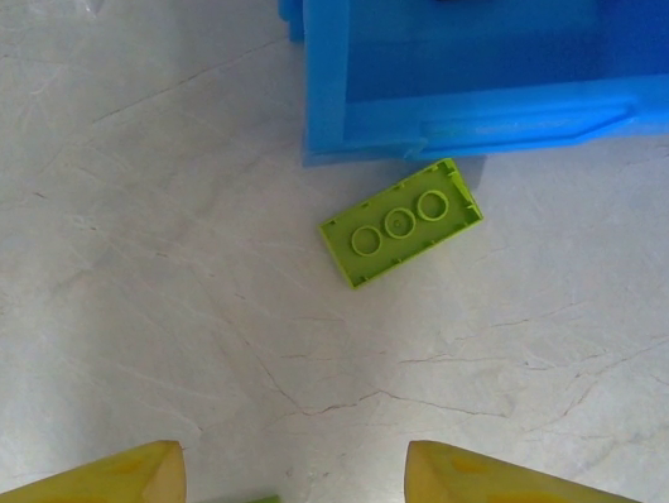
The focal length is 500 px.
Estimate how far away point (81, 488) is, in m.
0.072
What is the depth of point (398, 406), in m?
0.225
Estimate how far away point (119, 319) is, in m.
0.220
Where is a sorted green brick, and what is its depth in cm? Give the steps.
Position in the image: (431, 206)
Edge pixels: (335, 257), (466, 187)
Size in pixels = √((466 − 335)² + (257 − 187)²) = 149 px
Physical size ≈ 6.4 cm
Distance from the camera = focal length × physical size / size in pixels = 500 × 6.4 / 149 = 21.5 cm
